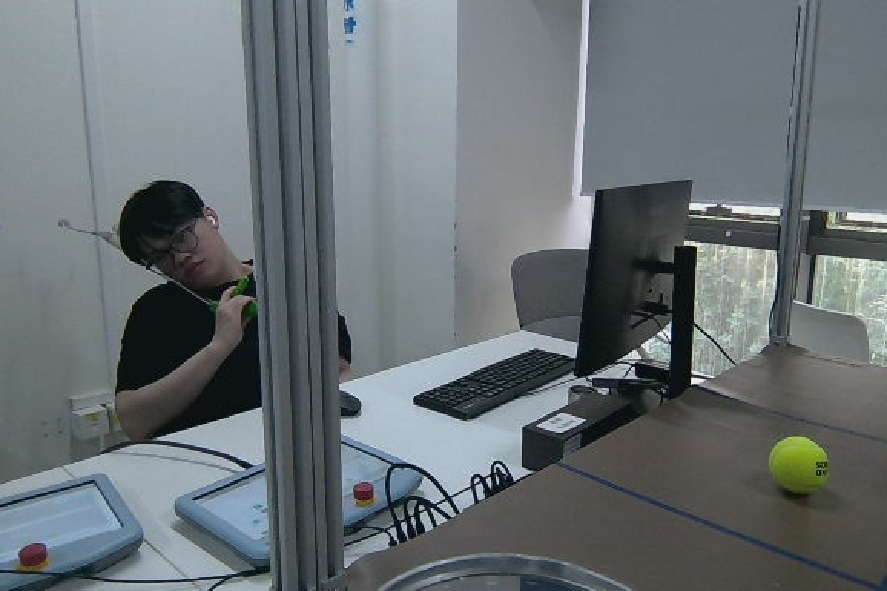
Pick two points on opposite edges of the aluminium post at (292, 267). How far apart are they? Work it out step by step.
Physical size ≈ 6.6 cm
Edges: (256, 268), (335, 266)
Apparent size = √((335 - 256)² + (268 - 266)²) = 79 px
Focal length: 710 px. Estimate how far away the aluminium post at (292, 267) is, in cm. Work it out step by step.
Depth = focal length · physical size / apparent size = 710 · 6.6 / 79 = 59.3 cm
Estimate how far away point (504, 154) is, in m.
2.68
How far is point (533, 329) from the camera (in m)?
2.48
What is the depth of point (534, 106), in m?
2.79
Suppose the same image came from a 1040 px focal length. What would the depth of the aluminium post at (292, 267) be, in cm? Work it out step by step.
Depth = focal length · physical size / apparent size = 1040 · 6.6 / 79 = 86.9 cm
